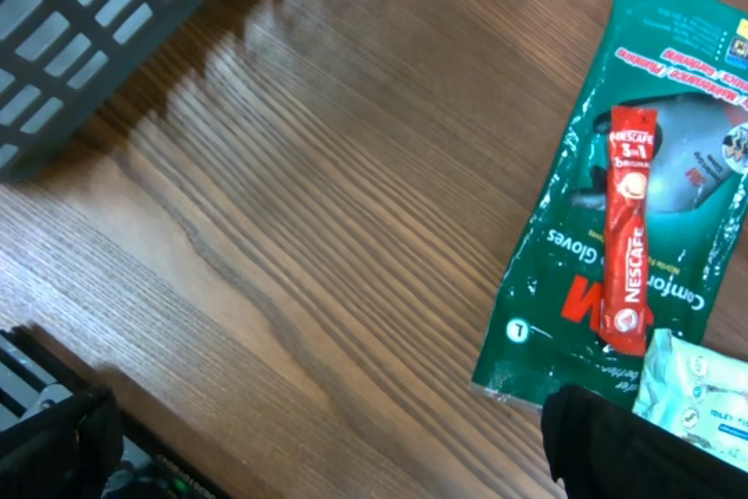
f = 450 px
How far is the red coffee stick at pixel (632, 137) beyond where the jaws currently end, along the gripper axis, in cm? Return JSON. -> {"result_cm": 21.4}
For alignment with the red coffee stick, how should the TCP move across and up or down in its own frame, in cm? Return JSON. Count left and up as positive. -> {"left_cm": -18.5, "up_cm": 1.2}
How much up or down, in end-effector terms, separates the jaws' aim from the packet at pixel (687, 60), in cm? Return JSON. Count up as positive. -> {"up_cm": 5.6}
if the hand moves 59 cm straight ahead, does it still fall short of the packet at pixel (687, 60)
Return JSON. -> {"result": false}
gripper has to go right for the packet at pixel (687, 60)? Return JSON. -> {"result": true}
